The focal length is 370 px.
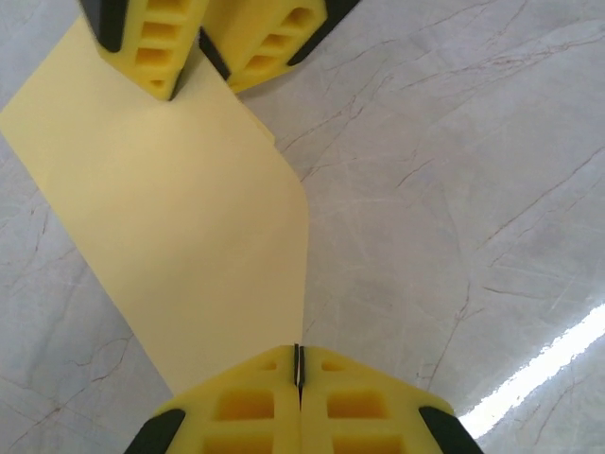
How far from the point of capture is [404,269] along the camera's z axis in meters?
0.141

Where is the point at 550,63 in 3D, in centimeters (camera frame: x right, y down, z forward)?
(10.2, -6.6, 14.8)

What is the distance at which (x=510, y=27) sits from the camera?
154mm

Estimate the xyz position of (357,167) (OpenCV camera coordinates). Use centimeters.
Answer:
(2.5, -2.5, 15.2)

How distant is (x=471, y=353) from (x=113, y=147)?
16.5 centimetres

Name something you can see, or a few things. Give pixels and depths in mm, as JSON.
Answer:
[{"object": "paper", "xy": [189, 227], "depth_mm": 148}]

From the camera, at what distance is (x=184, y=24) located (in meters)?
0.102

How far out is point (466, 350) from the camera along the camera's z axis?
0.132 meters

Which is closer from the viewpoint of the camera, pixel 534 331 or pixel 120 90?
pixel 534 331

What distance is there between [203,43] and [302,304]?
109mm

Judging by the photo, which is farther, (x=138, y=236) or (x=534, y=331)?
(x=138, y=236)

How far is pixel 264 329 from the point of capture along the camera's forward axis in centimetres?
13.8

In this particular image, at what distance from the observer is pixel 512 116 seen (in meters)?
0.146

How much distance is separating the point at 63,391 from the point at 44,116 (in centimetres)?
12.3

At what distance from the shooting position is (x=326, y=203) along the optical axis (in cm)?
15.1

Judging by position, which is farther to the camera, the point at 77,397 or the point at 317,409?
the point at 77,397

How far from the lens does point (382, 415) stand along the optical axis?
0.067m

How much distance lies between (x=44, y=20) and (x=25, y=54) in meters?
0.021
